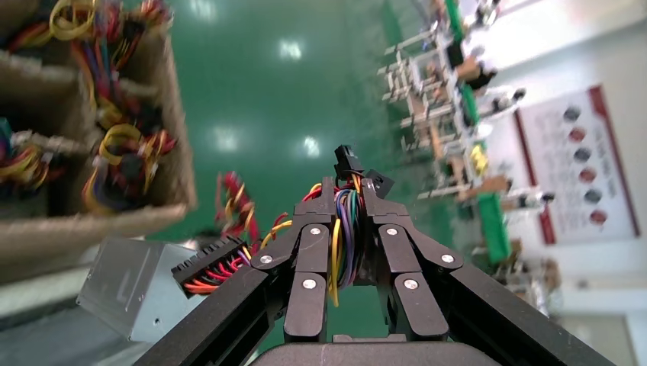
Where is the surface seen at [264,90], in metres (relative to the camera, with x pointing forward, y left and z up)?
(2.081, 0.382, 0.602)

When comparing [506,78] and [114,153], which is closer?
[114,153]

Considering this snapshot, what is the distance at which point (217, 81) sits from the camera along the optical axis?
1.786 m

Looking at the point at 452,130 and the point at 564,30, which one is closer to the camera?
the point at 452,130

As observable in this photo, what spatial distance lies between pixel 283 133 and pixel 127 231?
1.802 meters

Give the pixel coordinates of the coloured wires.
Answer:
(344, 222)

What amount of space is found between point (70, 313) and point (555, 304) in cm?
657.1

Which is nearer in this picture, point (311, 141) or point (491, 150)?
point (311, 141)

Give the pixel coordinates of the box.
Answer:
(142, 286)

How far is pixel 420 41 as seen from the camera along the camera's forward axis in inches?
170.09

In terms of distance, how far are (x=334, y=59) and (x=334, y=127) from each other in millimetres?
669

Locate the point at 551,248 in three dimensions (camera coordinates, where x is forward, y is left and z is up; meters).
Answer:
(5.272, -3.607, -0.999)

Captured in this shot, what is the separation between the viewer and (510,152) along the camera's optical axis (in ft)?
17.679

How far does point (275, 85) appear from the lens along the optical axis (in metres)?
2.183

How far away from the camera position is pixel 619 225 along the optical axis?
15.804 ft

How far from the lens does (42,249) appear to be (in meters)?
0.360

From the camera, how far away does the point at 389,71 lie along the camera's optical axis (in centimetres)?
341.8

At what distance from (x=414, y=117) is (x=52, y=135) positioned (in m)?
3.445

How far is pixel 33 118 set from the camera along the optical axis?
41.8 cm
